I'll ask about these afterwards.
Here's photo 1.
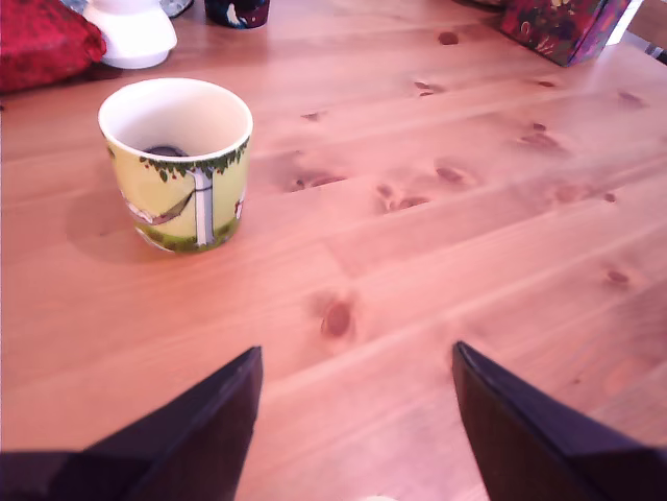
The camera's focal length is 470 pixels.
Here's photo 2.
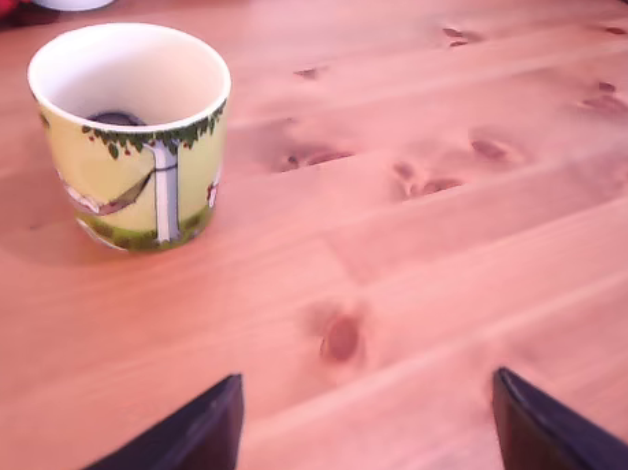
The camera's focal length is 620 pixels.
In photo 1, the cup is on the left.
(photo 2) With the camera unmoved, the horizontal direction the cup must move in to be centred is right.
